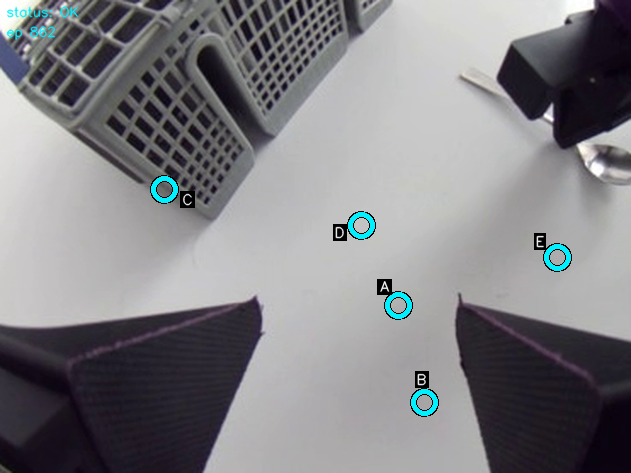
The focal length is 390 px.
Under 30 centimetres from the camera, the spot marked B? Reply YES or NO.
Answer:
YES
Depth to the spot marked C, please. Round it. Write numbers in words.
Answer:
eighteen centimetres
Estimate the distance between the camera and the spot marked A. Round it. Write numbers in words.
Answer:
nineteen centimetres
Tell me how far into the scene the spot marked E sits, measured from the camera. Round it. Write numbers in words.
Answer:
eighteen centimetres
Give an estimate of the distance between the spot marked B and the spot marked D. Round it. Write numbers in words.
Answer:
ten centimetres
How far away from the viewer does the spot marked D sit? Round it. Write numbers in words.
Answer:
twenty-one centimetres
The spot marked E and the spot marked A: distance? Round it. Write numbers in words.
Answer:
nine centimetres
